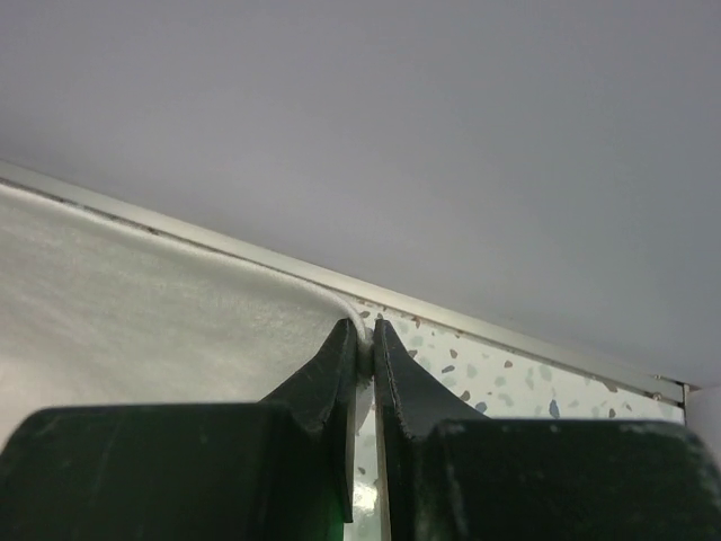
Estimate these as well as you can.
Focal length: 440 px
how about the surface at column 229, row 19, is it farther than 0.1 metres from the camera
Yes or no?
yes
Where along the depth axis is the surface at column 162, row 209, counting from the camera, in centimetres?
Around 50.2 centimetres.
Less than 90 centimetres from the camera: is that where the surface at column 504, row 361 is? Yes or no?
yes
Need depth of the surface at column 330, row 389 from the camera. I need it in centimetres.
The camera is 8.7 centimetres from the surface at column 330, row 389.
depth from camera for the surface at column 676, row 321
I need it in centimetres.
43.9 centimetres, roughly.
